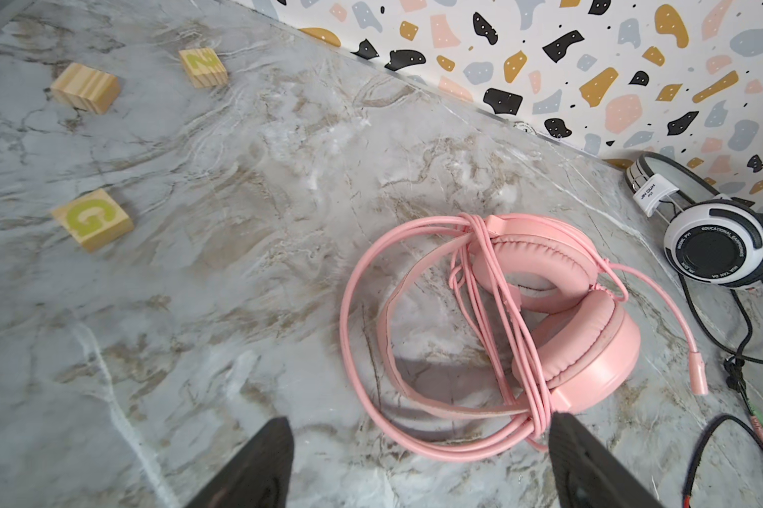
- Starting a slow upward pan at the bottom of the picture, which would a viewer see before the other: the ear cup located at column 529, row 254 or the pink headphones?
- The pink headphones
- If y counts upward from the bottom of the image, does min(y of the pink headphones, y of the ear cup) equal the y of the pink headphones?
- Yes
